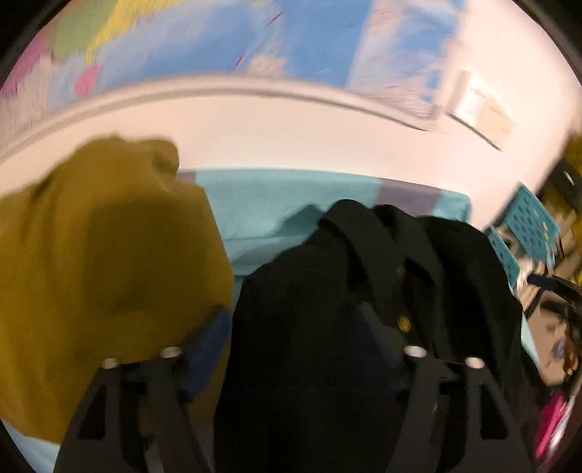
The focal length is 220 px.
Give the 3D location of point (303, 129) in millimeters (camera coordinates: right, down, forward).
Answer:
(14, -132, 216)

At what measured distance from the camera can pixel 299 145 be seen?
0.23 meters

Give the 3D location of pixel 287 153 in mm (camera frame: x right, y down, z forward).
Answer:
(-4, -109, 232)

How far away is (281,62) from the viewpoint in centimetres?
15.1

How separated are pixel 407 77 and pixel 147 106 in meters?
0.28

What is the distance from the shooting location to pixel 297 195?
24.7cm

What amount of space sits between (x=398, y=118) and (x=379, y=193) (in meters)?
0.11

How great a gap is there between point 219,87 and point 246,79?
0.083 feet

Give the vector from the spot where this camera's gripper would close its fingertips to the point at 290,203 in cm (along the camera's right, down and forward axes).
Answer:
(0.0, -8.9, 11.7)

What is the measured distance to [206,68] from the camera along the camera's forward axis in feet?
0.45

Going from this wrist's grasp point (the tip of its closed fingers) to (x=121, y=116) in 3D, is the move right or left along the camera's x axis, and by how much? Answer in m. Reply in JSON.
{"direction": "left", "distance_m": 0.163}

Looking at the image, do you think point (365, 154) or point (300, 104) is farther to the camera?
point (365, 154)

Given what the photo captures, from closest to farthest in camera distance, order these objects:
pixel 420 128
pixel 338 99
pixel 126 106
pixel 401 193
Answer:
pixel 126 106
pixel 338 99
pixel 420 128
pixel 401 193

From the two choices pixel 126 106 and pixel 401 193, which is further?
pixel 401 193

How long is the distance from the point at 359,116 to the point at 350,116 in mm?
12

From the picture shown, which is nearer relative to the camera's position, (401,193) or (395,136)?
(395,136)

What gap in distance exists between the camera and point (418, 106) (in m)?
0.21

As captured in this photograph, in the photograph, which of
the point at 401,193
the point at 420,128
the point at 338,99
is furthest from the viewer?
the point at 401,193

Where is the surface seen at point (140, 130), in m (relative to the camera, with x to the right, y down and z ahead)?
(-0.148, -0.120, 0.159)

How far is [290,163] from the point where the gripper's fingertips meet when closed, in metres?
0.17

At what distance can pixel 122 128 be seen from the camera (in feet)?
0.48

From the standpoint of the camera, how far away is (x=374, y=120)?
0.22m

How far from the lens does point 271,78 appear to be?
162mm

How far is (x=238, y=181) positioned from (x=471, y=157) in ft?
1.42

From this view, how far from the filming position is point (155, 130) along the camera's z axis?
166 millimetres

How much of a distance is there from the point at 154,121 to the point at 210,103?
0.192 ft
